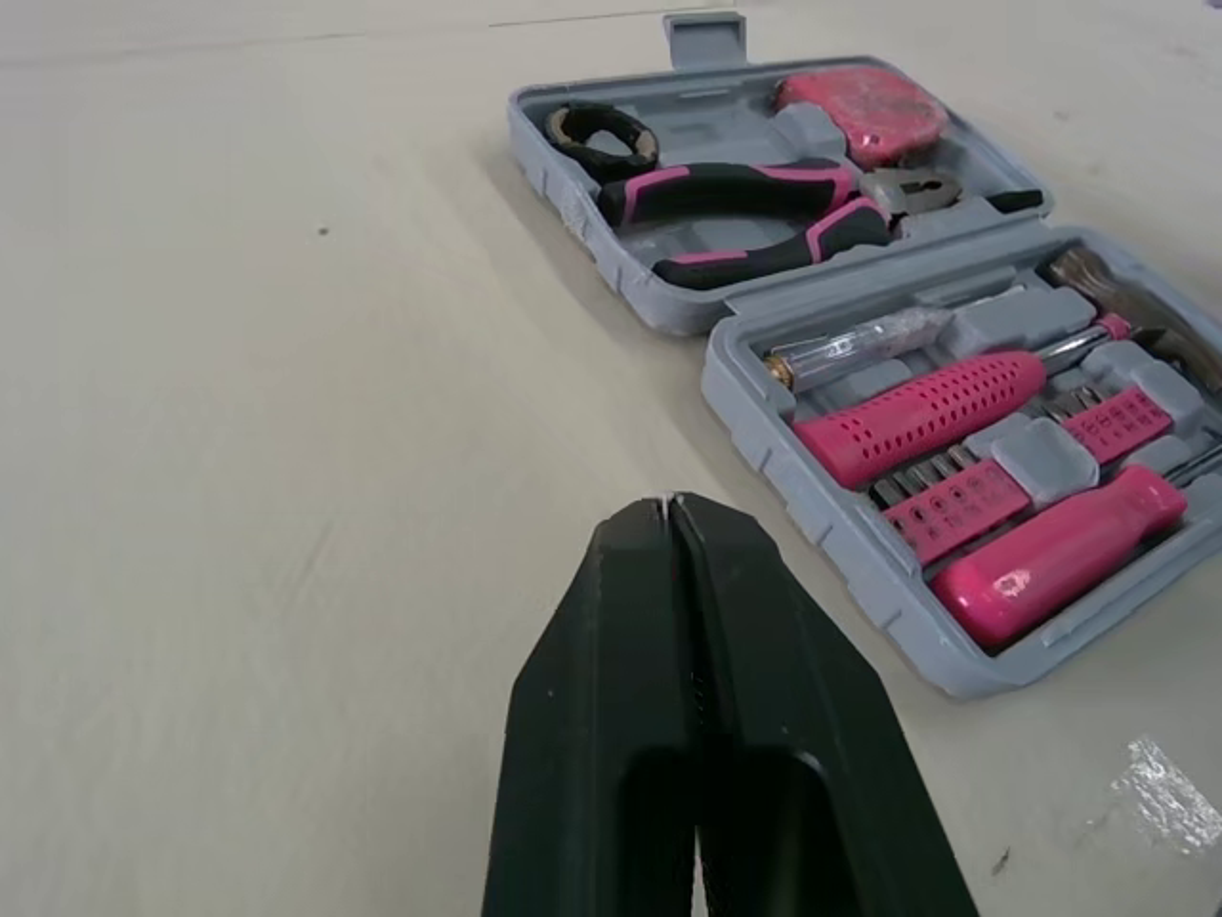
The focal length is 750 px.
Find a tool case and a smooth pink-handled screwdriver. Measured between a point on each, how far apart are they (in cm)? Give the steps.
Tool case: pixel (961, 256), depth ≈ 26.2 cm
Smooth pink-handled screwdriver: pixel (1012, 583), depth ≈ 17.5 cm
Difference across the image ≈ 10.5 cm
Depth difference = 26.2 - 17.5 = 8.7 cm
Distance = √(difference across the image² + depth difference²) = √(10.5² + 8.7²) = 13.6 cm
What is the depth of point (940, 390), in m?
0.215
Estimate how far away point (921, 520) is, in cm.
18.9
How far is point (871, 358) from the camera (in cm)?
22.8
